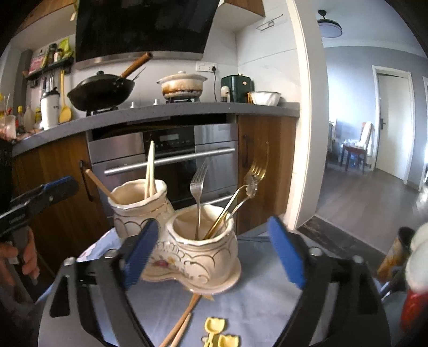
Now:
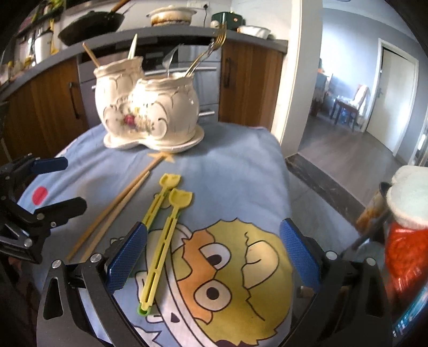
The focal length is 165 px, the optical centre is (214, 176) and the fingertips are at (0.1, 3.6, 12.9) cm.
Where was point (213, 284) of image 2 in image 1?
out of view
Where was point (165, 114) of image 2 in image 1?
[207, 272]
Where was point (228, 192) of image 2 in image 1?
[269, 330]
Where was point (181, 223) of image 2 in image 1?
out of view
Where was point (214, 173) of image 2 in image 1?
[256, 311]
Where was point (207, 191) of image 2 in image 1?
[251, 332]
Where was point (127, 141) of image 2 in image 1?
[160, 276]
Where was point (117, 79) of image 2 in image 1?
[141, 223]
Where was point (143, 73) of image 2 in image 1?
[171, 209]
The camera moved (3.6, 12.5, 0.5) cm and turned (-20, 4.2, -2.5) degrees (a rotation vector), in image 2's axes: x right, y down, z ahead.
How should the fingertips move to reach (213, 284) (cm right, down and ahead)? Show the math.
In image 1: out of view, so can't triangulate
Depth by eye ~ 11.2 cm
Right of the camera ~ -0.1 cm
Down from the camera ~ 8.7 cm
Offset = (right, down, depth) - fingertips = (-0.1, 8.7, 11.2) - (0.1, 3.6, 12.9) = (-0.2, 5.1, -1.7) cm
Would the fingertips close on that exact spot? no
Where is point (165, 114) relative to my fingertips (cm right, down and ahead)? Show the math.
In image 1: (207, 272)
Lens distortion: too large to triangulate
Depth by eye ~ 19.0 cm
Right of the camera ~ -6.0 cm
Down from the camera ~ -7.9 cm
Offset = (right, down, depth) - fingertips = (-6.0, -7.9, 19.0) - (0.1, 3.6, 12.9) = (-6.1, -11.5, 6.1) cm
Would the fingertips close on that exact spot? no
